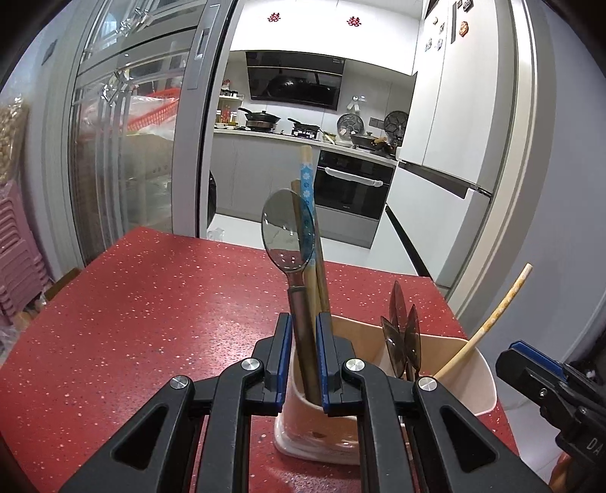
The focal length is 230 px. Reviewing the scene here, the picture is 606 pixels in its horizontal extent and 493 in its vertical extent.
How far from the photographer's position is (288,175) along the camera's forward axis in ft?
5.89

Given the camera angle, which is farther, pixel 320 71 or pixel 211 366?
pixel 320 71

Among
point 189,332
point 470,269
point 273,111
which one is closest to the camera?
point 189,332

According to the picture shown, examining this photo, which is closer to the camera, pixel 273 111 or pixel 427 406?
pixel 427 406

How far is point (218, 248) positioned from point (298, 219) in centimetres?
37.9

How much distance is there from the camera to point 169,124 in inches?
20.86

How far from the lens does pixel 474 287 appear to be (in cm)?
39.2

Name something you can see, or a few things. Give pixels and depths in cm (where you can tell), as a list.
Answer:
- metal spoon [288,231]: 14.2 cm
- blue flowered band [306,182]
- leaning yellow chopstick [492,319]: 14.8 cm
- glass sliding door [125,152]
- red speckled table [152,303]: 29.6 cm
- pale pink utensil holder [474,383]: 13.8 cm

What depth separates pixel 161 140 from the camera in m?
0.52

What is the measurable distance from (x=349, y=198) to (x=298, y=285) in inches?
70.27

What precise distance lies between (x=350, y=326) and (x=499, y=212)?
0.41 m

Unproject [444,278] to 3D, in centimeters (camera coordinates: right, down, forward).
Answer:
(37.1, 5.3, 54.6)

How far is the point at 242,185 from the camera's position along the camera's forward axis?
6.198 feet

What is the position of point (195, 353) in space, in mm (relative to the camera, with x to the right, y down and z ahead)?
(-135, 116, 248)

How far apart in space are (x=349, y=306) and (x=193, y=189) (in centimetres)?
39.9

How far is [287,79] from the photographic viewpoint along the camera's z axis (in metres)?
1.77

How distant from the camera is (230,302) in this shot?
0.34 metres

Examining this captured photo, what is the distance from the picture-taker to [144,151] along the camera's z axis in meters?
0.51
